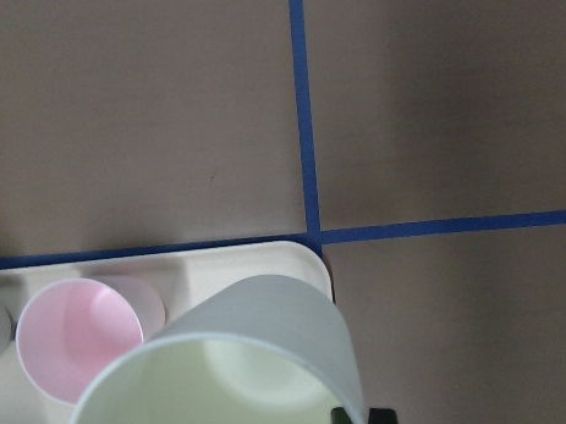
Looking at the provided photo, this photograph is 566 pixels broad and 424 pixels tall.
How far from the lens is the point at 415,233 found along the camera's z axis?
411 mm

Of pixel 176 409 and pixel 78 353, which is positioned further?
pixel 78 353

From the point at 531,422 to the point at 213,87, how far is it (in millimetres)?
343

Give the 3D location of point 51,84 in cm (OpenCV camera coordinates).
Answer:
(-16.6, -9.1, 42.7)

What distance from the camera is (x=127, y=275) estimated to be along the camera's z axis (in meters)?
0.423

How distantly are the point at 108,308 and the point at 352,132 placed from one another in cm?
21.7

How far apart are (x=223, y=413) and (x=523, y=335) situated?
287mm

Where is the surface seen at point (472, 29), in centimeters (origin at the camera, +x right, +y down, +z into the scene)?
(13.6, -13.1, 40.4)

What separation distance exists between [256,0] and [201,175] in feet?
0.429

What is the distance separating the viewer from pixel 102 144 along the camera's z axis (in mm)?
426

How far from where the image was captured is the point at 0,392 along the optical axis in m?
0.428

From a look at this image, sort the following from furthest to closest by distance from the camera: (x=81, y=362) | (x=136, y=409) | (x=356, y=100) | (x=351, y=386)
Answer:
(x=356, y=100), (x=81, y=362), (x=136, y=409), (x=351, y=386)

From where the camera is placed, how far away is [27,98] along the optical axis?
0.429 meters

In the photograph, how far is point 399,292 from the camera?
413 mm

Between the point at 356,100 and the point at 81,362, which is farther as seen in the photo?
the point at 356,100

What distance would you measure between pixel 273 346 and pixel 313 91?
12.04 inches

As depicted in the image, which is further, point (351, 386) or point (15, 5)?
point (15, 5)

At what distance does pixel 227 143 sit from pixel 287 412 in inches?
9.86

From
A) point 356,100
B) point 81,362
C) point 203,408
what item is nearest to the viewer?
point 203,408

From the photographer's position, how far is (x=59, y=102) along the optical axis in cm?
42.7

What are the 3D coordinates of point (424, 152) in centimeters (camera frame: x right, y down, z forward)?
(10.3, -4.4, 40.9)

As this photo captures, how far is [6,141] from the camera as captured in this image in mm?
431

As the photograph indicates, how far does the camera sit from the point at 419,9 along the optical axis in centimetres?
40.7
